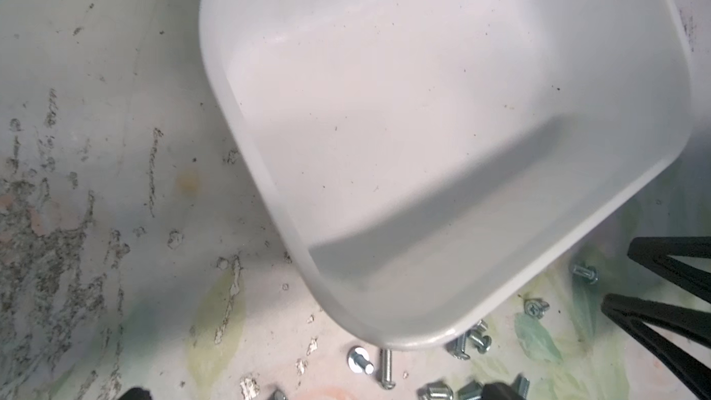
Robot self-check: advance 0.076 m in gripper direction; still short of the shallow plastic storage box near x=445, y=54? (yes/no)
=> yes
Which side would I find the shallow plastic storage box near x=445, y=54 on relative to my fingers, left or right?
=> right
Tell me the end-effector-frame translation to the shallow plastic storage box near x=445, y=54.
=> 0.080 m to the right; 0.063 m up; 0.167 m forward
